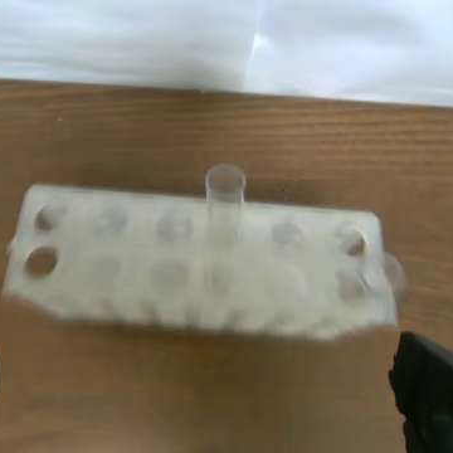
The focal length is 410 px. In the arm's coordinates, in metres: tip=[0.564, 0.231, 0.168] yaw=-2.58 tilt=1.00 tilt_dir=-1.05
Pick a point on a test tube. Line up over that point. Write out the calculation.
Test tube: at (223, 209)
Where the gripper would land: (194, 383)
Error right in the image: about 0.013 m
Error up in the image: about 0.078 m
Image right, in the arm's axes = (cos(yaw), sin(yaw)) = (cos(-2.58), sin(-2.58)) = (-0.846, -0.533)
Image up, in the arm's axes = (-sin(yaw), cos(yaw)) = (0.533, -0.846)
Move = error right * image right + error up * image up = 0.013 * (-0.846, -0.533) + 0.078 * (0.533, -0.846) = (0.031, -0.073) m
New position = tip + move = (0.564, 0.231) + (0.031, -0.073) = (0.595, 0.158) m
Length of the move = sqrt(0.031^2 + (-0.073)^2) = 0.079 m
Lined up already (within 0.02 m)? 0.079 >= 0.02, so no
